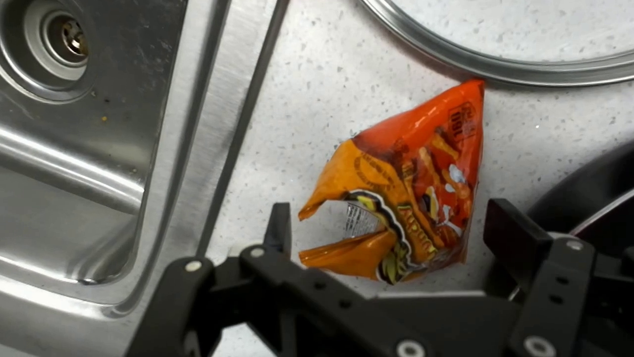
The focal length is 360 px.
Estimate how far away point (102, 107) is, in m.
0.361
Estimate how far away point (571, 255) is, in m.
0.108
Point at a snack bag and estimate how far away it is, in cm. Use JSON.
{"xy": [418, 174], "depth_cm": 16.4}
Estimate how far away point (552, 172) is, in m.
0.213
